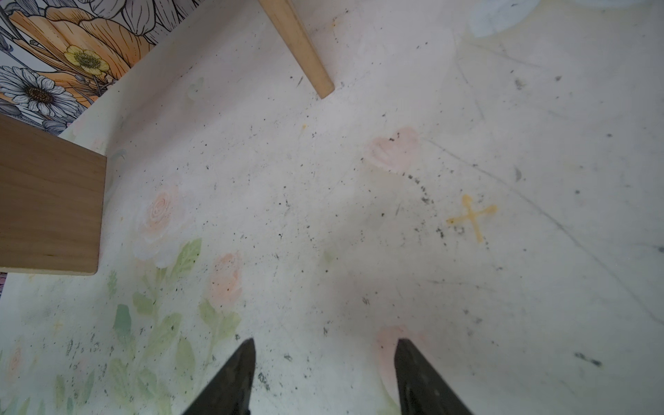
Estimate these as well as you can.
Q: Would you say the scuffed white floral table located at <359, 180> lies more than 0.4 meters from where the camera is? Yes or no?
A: no
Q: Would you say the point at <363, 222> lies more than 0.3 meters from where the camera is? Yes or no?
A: no
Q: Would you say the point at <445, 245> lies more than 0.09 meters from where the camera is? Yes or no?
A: yes
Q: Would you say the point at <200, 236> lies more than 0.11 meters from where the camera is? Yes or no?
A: yes
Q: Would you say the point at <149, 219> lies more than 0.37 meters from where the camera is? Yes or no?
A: no
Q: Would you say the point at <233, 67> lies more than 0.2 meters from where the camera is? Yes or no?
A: yes
